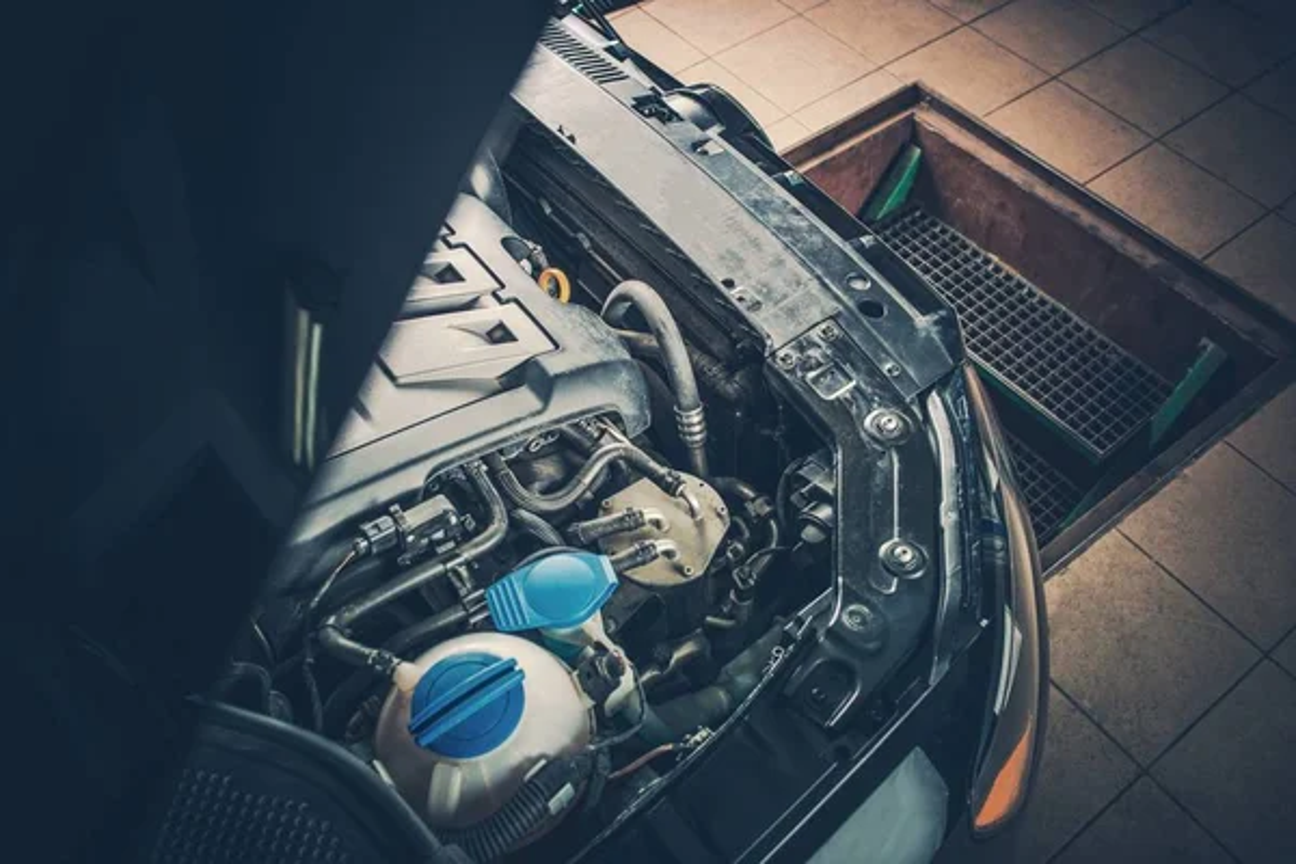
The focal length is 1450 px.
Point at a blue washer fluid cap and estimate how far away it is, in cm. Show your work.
Pixel: (551, 592)
Endpoints: (491, 610), (614, 573)
Size in pixels = sqrt((614 - 491)^2 + (610 - 573)^2) = 128 px
Real size: about 8.7 cm
Depth = focal length * real size / size in pixels = 1450 * 8.7 / 128 = 98.6 cm
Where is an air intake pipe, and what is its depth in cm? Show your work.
Pixel: (670, 361)
Endpoints: (629, 279), (709, 474)
Size in pixels = sqrt((709 - 629)^2 + (474 - 279)^2) = 211 px
Real size: about 16.7 cm
Depth = focal length * real size / size in pixels = 1450 * 16.7 / 211 = 114.8 cm
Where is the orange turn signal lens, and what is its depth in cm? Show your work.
Pixel: (1007, 785)
Endpoints: (979, 832), (1033, 722)
Size in pixels = sqrt((1033 - 979)^2 + (832 - 722)^2) = 123 px
Real size: about 9.0 cm
Depth = focal length * real size / size in pixels = 1450 * 9.0 / 123 = 106.1 cm
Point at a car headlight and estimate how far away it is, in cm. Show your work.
Pixel: (1011, 644)
Endpoints: (968, 368), (1011, 817)
Size in pixels = sqrt((1011 - 968)^2 + (817 - 368)^2) = 451 px
Real size: about 33.5 cm
Depth = focal length * real size / size in pixels = 1450 * 33.5 / 451 = 107.7 cm
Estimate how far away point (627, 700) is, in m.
0.993
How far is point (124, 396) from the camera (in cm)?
78.3
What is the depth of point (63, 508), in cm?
78.4
